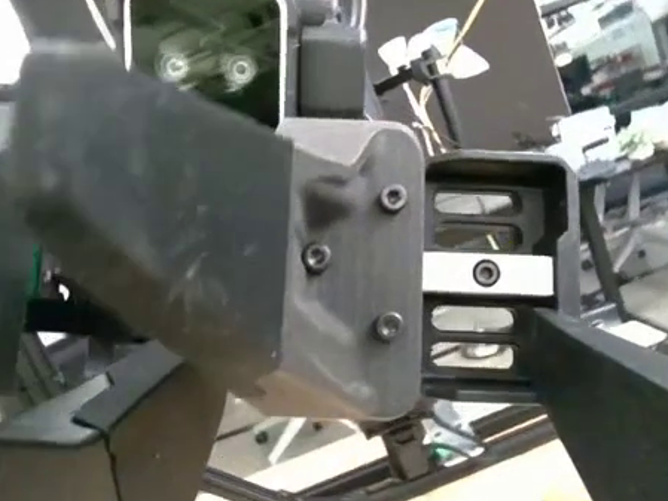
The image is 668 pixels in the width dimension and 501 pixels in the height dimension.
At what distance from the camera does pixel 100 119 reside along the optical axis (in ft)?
0.152

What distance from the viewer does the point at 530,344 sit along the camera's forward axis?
0.342ft

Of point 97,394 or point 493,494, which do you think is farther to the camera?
point 493,494

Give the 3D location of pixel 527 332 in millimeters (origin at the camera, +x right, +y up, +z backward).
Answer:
(43, -18, -106)

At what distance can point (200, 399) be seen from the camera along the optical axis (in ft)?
0.282

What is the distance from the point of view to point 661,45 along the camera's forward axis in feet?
10.074

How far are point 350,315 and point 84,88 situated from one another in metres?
0.056

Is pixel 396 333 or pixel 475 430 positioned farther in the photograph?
pixel 475 430

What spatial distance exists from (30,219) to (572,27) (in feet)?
12.105

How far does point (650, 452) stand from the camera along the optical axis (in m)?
0.070

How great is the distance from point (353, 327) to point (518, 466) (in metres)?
0.550

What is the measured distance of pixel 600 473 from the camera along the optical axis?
8.1 centimetres

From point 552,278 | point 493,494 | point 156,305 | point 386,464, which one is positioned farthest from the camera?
point 386,464

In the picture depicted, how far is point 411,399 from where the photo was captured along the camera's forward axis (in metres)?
0.087

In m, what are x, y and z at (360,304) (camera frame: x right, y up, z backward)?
(0.005, -0.010, -0.088)

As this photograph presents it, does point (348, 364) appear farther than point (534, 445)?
No

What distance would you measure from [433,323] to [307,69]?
6.7 centimetres

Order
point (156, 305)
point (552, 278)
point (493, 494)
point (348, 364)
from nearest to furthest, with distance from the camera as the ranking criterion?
1. point (156, 305)
2. point (348, 364)
3. point (552, 278)
4. point (493, 494)

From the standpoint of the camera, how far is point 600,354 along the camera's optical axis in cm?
8.1

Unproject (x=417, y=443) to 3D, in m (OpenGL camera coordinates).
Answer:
(0.101, -0.235, -0.583)

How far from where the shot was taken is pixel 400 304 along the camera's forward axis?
89mm

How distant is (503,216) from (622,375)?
52mm

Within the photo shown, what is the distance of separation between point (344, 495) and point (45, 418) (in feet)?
1.978
